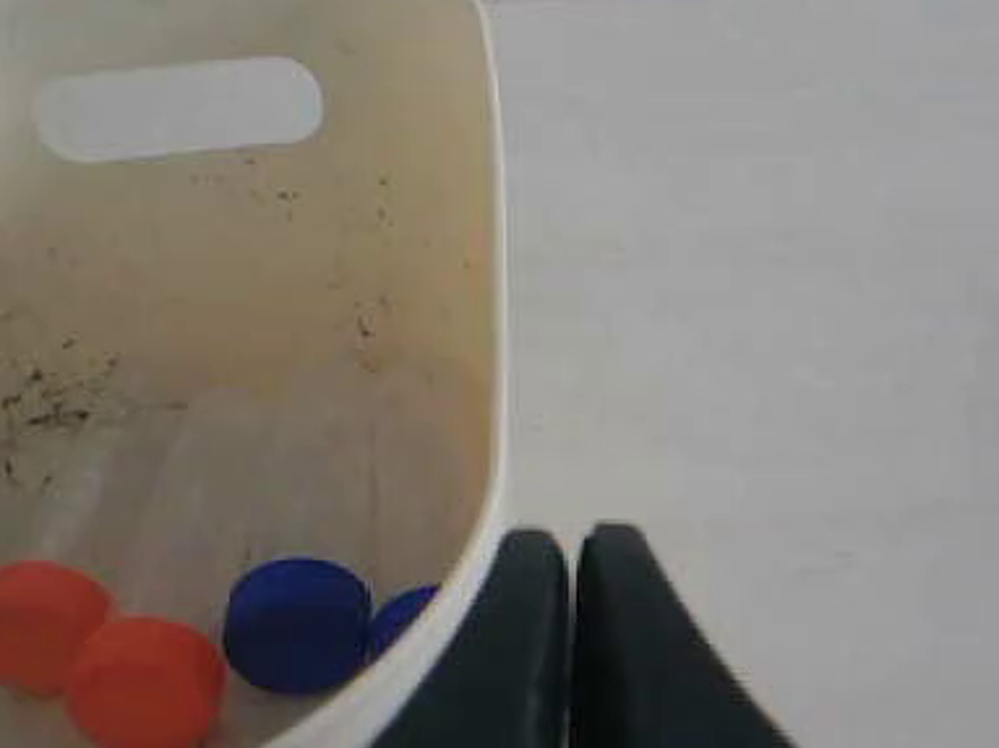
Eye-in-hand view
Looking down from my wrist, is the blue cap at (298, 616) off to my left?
Yep.

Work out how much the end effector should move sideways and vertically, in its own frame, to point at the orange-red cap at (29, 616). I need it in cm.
left by 12.8 and down by 11.0

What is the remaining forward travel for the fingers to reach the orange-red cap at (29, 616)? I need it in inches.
6.3

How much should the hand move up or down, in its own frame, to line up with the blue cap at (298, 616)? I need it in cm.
down by 10.6

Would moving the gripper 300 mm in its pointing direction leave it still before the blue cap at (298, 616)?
Nope.

